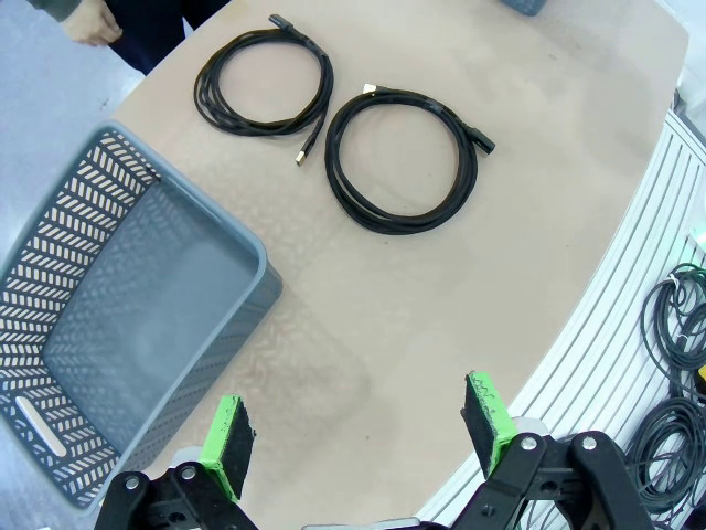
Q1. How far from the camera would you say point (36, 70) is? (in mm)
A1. 1421 mm

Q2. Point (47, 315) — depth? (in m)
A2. 0.371 m

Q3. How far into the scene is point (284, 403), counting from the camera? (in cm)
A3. 38.6 cm

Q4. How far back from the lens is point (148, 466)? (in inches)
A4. 14.1 in

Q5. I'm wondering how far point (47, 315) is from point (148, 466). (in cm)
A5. 21.0 cm

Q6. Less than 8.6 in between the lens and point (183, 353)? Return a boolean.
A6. False

